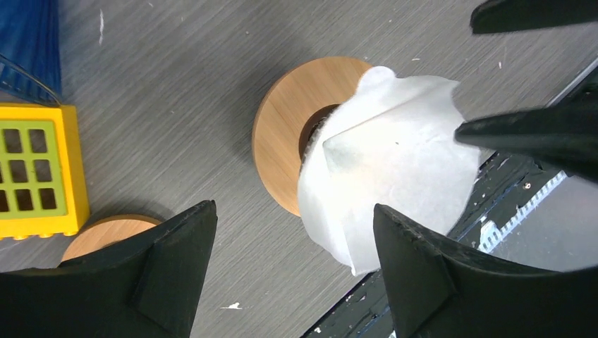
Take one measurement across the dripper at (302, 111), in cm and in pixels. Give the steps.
Real span ≈ 9.8 cm
Endpoints: (265, 188), (329, 57)
Span in pixels = √((329 − 265)² + (188 − 57)²) = 146 px
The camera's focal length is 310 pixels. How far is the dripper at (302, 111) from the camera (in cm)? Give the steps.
Distance = focal length × real span / span in pixels = 310 × 9.8 / 146 = 20.8 cm
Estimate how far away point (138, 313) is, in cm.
7.8
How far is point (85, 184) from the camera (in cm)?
25.8
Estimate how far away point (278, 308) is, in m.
0.36
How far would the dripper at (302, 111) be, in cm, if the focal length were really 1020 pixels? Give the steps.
Distance = focal length × real span / span in pixels = 1020 × 9.8 / 146 = 68.5 cm
